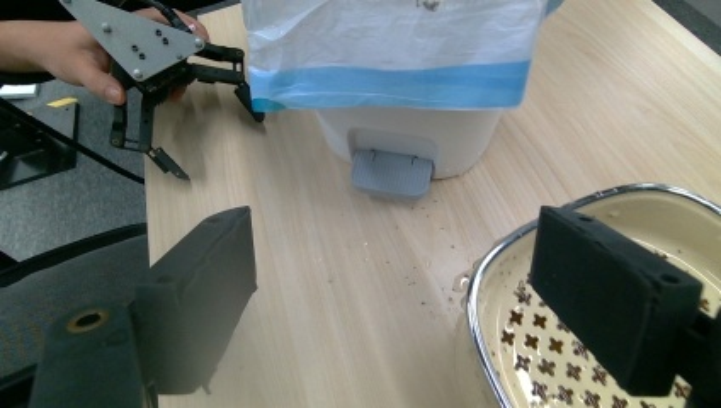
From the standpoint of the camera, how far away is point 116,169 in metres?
0.63

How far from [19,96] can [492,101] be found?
1854mm

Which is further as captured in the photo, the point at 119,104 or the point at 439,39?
the point at 119,104

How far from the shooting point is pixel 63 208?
1165 millimetres

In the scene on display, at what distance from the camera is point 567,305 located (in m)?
0.09

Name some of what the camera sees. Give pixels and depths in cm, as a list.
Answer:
- perforated insert [562, 357]: 17.4 cm

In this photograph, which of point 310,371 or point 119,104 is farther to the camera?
point 119,104

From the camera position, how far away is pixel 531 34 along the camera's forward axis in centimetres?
13.7

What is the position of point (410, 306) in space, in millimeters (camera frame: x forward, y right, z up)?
(291, 40, -82)

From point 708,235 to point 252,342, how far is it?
29.2 centimetres

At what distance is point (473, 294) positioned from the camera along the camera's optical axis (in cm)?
16.4

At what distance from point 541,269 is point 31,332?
47.7 cm

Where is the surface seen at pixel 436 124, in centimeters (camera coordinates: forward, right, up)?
(26.3, 5.4, 5.6)

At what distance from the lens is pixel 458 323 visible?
282 mm

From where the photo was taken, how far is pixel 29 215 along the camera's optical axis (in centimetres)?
116.6

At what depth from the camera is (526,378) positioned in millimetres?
172

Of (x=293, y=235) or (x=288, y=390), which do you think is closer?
(x=288, y=390)

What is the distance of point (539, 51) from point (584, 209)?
295mm
